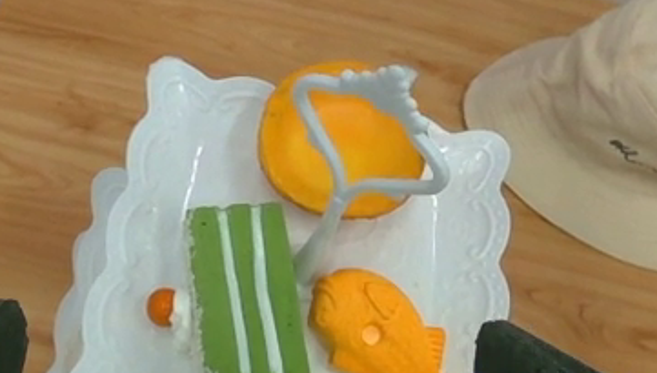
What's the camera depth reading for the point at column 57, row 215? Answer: 55.7 centimetres
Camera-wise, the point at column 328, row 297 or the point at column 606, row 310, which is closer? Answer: the point at column 328, row 297
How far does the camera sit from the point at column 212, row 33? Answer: 67.1 centimetres
